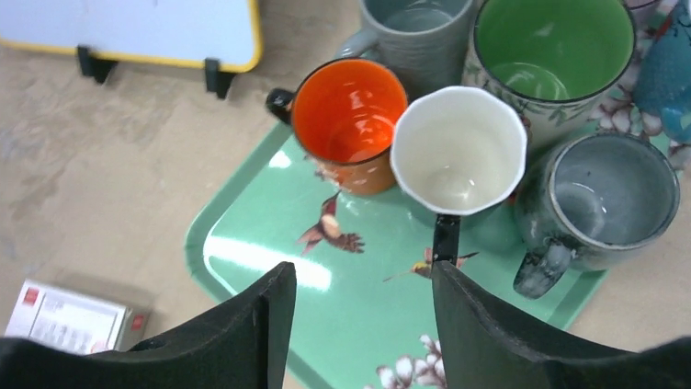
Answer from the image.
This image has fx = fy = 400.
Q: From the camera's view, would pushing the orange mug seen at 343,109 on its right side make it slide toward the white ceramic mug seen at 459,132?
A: no
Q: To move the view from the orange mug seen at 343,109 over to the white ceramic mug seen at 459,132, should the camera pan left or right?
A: right
